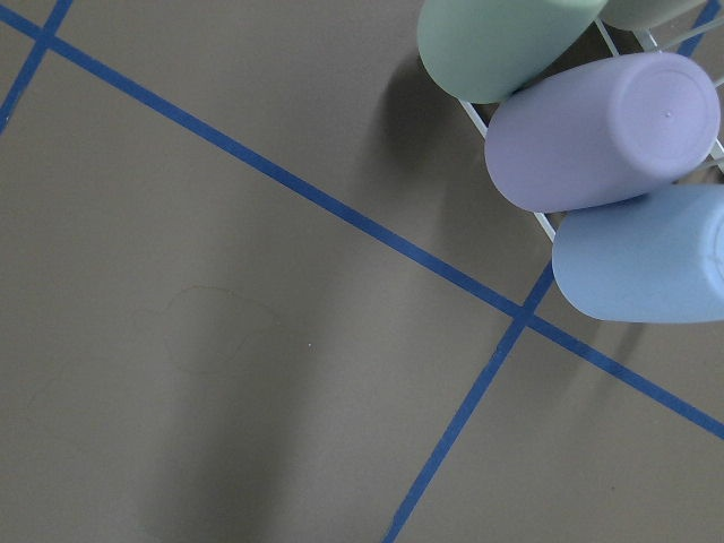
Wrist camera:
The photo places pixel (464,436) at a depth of 37.6 cm.
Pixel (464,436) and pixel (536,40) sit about 26.4 cm from each other.
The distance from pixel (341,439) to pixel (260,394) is 6.7 cm.
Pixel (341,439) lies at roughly 37.8 cm from the camera.
